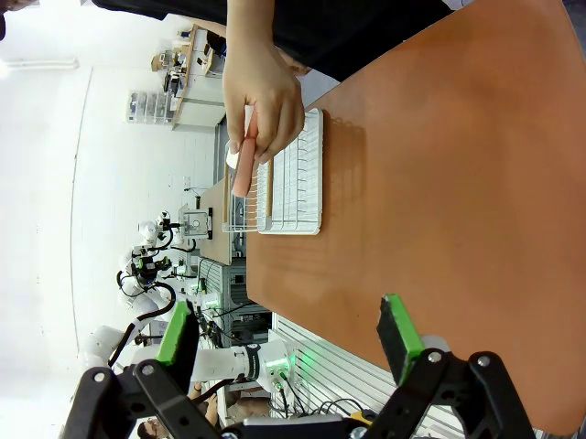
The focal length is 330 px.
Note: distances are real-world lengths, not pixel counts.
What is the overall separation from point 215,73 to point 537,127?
4.933m

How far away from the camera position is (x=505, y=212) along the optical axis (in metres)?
0.362

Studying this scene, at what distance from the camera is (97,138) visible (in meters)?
4.966

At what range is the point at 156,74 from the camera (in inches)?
210.54

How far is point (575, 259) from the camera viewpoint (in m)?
0.270

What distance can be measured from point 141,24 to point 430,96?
16.828ft

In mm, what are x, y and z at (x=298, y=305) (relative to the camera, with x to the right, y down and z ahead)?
(14, 217, 876)

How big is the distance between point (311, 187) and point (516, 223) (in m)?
0.543

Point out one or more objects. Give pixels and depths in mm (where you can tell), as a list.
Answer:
- lint roller (243, 169)
- dish rack (298, 174): 903 mm
- bench (458, 183): 434 mm

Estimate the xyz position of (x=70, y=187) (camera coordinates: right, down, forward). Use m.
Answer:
(-3.866, -0.647, 4.810)

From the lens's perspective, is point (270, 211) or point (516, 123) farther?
point (270, 211)

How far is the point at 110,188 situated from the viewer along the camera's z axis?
5.164 m

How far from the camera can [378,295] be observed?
58.6 centimetres

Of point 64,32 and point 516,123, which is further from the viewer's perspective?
point 64,32

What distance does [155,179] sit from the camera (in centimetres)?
555.1

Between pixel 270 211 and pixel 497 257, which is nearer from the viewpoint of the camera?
pixel 497 257

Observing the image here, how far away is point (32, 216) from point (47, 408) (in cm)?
372.5

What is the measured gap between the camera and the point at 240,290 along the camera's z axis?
2.211 m
